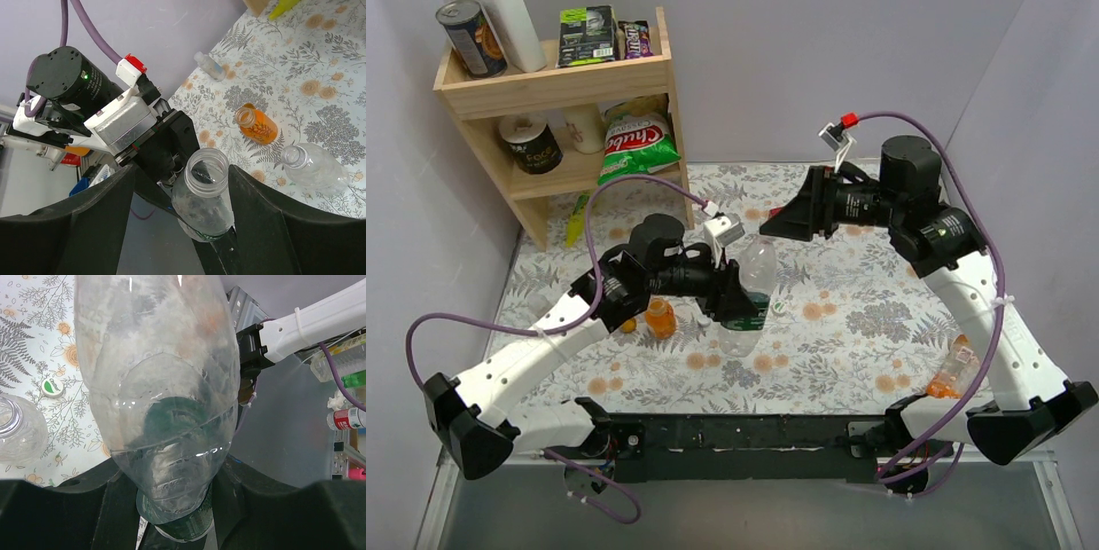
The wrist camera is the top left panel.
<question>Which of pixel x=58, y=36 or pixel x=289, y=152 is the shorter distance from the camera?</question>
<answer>Pixel x=289, y=152</answer>
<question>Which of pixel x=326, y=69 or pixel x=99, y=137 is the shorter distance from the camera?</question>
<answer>Pixel x=99, y=137</answer>
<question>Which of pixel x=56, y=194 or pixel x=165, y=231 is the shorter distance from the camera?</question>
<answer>Pixel x=165, y=231</answer>
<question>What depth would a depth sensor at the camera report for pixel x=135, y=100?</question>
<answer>6.4 inches</answer>
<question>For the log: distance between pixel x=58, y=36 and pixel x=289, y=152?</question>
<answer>26.1 inches</answer>
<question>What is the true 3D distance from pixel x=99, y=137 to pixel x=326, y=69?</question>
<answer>20.6 inches</answer>
